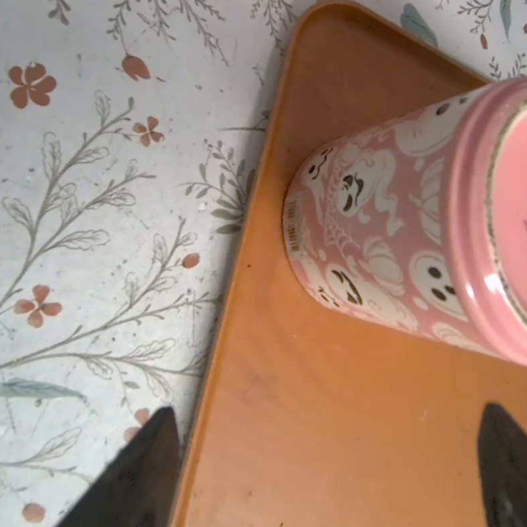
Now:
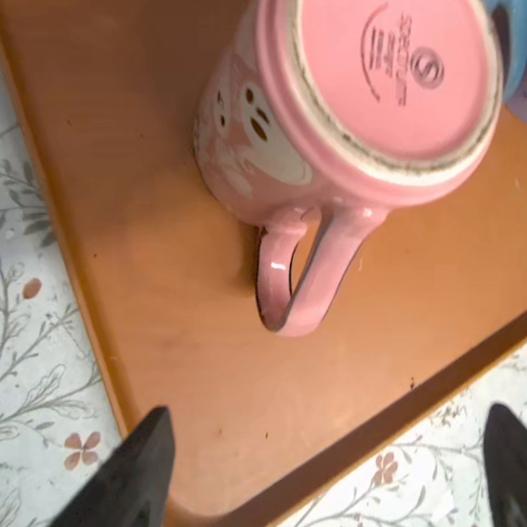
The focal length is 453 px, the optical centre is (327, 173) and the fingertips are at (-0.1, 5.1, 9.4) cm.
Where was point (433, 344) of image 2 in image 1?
out of view
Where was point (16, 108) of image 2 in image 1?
[268, 120]
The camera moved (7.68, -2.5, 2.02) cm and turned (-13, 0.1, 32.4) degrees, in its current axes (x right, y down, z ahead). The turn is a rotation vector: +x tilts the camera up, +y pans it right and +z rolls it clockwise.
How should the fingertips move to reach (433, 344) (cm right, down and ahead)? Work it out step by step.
In image 1: out of view, so can't triangulate
Estimated depth ~ 25.8 cm
Right of the camera ~ 6.0 cm
Down from the camera ~ 9.1 cm
From the fingertips = (right, down, depth) - fingertips = (6.0, 9.1, 25.8) - (-0.1, 5.1, 9.4) = (6.1, 4.0, 16.4) cm
Is that point where the fingertips would close? no
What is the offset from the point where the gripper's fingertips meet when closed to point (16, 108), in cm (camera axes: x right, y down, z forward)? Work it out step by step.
In image 1: (268, 120)
Lens distortion: small
Corrected for the turn = (268, 120) rotated by (13, -0.1, -32.4) degrees = (215, 60)
Parallax in x = 215 - 16 = 199 px
Pixels from centre = 215 - 327 = -112 px
Depth = (focal length * move right - pixels from centre * move ahead) / parallax = (453 * 7.68 - (-112) * 2.02) / 199 = (3479.04 - (-226.24)) / 199 = 3705.28 / 199 = 18.6 cm
Right of the camera ~ -12.8 cm
Down from the camera ~ -2.5 cm
From the fingertips = (right, down, depth) - fingertips = (-12.8, -2.5, 18.6) - (-0.1, 5.1, 9.4) = (-12.7, -7.6, 9.2) cm
Is that point where the fingertips would close? no
